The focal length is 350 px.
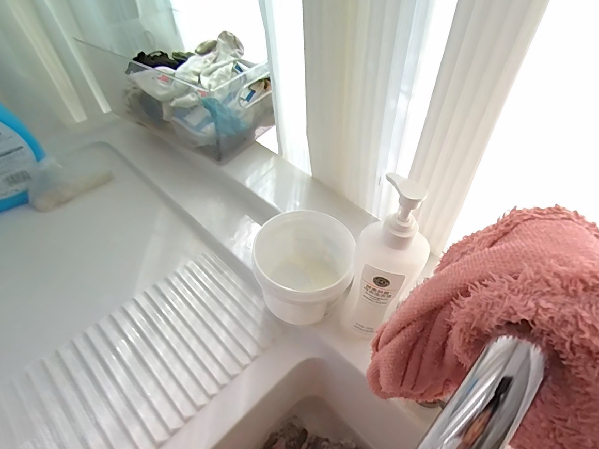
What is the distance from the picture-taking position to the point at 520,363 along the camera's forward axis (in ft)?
0.422

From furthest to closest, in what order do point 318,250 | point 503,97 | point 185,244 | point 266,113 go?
point 266,113, point 185,244, point 318,250, point 503,97

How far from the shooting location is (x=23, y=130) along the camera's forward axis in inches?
21.21

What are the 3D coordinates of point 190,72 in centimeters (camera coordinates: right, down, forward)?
(-20.2, -28.1, 63.7)

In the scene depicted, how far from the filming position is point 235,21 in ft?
2.841

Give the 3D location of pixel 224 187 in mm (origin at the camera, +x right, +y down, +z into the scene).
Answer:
(-138, -68, 638)

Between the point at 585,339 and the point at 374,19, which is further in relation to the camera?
the point at 374,19

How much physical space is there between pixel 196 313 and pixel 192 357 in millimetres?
62

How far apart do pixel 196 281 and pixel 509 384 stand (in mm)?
437

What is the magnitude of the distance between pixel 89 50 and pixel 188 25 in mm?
255

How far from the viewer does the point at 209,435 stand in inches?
15.09

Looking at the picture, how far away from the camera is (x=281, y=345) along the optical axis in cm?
45.3

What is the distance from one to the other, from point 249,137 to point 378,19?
0.381 meters

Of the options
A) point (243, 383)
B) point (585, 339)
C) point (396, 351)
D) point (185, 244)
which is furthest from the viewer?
point (185, 244)

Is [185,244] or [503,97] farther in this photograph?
[185,244]

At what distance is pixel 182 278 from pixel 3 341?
66.8cm

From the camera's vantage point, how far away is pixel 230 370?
42.5 centimetres

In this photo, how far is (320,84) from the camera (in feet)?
1.402

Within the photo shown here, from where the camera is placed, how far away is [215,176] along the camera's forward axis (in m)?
0.634

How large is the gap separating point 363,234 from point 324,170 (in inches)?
9.47

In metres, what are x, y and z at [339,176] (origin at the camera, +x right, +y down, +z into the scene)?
(0.063, -0.075, 0.542)

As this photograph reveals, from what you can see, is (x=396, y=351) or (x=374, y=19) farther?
(x=374, y=19)

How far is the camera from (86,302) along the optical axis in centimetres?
94.0
